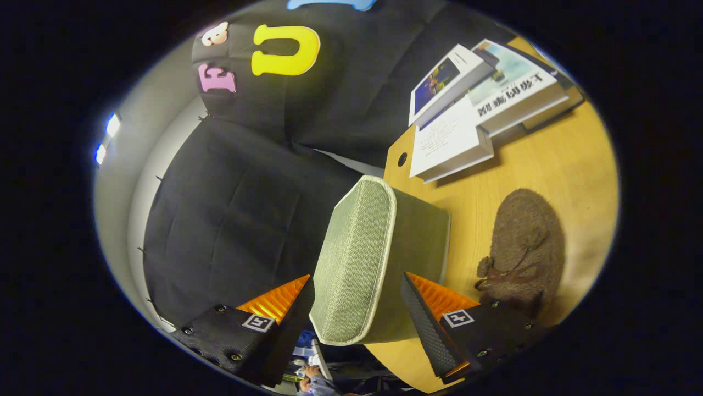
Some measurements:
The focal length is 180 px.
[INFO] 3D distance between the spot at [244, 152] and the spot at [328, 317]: 1173 mm.
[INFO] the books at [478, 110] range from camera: 176 mm.
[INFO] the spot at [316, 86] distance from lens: 564 mm.
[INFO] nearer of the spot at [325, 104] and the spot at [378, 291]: The spot at [378, 291].
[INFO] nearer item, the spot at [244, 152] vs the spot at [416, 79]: The spot at [416, 79].
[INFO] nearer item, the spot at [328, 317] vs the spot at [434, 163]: The spot at [328, 317].
